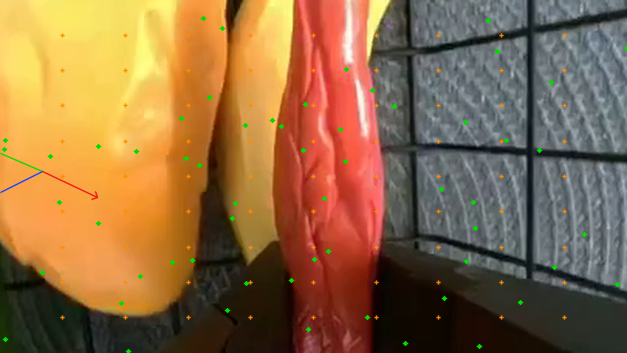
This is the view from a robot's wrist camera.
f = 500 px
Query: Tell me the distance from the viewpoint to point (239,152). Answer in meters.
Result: 0.13 m
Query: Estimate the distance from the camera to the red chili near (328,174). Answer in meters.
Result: 0.08 m
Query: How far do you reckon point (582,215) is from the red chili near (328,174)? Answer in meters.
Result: 0.11 m
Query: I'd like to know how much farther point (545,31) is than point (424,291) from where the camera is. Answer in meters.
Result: 0.08 m
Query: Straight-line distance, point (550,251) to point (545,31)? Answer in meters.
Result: 0.07 m
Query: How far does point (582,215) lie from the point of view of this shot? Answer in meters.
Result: 0.16 m
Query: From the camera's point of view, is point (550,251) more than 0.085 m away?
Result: yes
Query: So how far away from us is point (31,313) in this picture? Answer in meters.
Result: 0.16 m
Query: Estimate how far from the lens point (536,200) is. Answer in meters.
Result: 0.16 m
